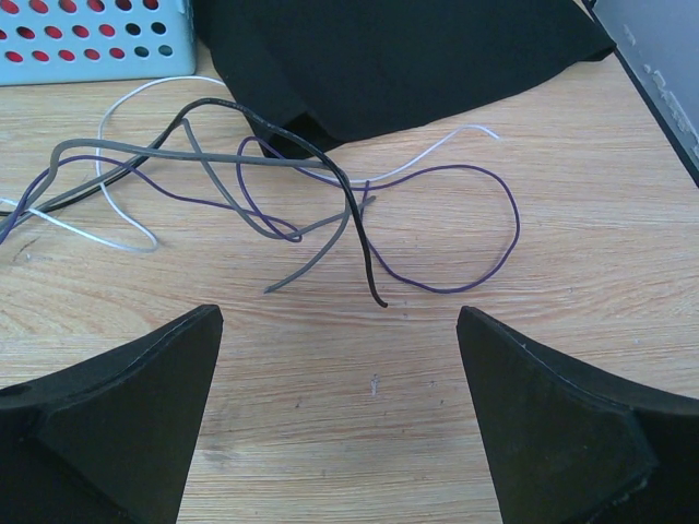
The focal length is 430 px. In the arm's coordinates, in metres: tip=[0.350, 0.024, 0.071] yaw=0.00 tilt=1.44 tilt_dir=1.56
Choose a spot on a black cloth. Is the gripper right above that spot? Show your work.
Black cloth: at (335, 71)
Where the gripper would land: (336, 375)
Offset right in the picture ≈ -0.004 m
Offset up in the picture ≈ 0.197 m
Picture right, in the arm's axes = (cos(yaw), sin(yaw)) = (cos(0.00), sin(0.00)) = (1.000, 0.000)
Picture up, in the arm's axes = (-sin(yaw), cos(yaw)) = (0.000, 1.000)
Move = offset right × picture right + offset up × picture up = -0.004 × (1.000, 0.000) + 0.197 × (0.000, 1.000) = (-0.004, 0.197) m
Target = tip + move = (0.350, 0.024) + (-0.004, 0.197) = (0.346, 0.221) m
Distance to move = √((-0.004)² + 0.197²) = 0.197 m
Lined up (within 0.02 m)? 0.197 ≥ 0.02, so no
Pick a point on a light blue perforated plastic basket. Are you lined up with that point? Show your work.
Light blue perforated plastic basket: at (55, 40)
Where the gripper would land: (336, 375)
Offset right in the picture ≈ -0.172 m
Offset up in the picture ≈ 0.186 m
Picture right, in the arm's axes = (cos(yaw), sin(yaw)) = (cos(0.00), sin(0.00)) = (1.000, 0.000)
Picture up, in the arm's axes = (-sin(yaw), cos(yaw)) = (0.000, 1.000)
Move = offset right × picture right + offset up × picture up = -0.172 × (1.000, 0.000) + 0.186 × (0.000, 1.000) = (-0.172, 0.186) m
Target = tip + move = (0.350, 0.024) + (-0.172, 0.186) = (0.178, 0.210) m
Distance to move = √((-0.172)² + 0.186²) = 0.253 m
Lined up (within 0.02 m)? 0.253 ≥ 0.02, so no
